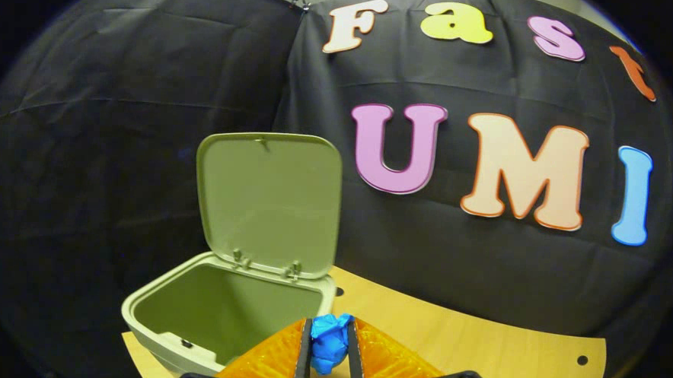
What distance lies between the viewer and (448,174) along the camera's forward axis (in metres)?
0.660

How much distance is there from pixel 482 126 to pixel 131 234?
3.643ft

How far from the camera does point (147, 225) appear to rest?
2.085 ft

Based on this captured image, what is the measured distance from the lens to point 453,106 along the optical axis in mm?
638

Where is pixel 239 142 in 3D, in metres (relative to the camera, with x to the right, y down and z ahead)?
(-0.103, -0.060, 0.253)

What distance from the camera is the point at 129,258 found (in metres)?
0.571

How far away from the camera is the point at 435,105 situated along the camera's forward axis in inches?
26.35

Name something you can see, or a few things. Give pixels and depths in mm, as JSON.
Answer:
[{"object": "blue crumpled paper", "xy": [330, 342], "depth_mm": 111}]

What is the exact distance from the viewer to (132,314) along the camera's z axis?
0.148 meters

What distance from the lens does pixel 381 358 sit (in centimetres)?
8.0

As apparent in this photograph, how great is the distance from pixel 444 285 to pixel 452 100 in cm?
63.0

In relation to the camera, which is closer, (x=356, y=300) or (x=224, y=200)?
(x=224, y=200)

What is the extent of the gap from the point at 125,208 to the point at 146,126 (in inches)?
11.89

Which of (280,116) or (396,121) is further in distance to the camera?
(280,116)

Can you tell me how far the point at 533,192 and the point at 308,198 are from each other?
0.596m

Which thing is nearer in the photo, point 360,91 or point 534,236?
point 534,236

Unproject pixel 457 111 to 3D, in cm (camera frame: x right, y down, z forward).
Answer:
(34.4, -26.7, 63.2)

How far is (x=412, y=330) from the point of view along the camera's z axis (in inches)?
21.08
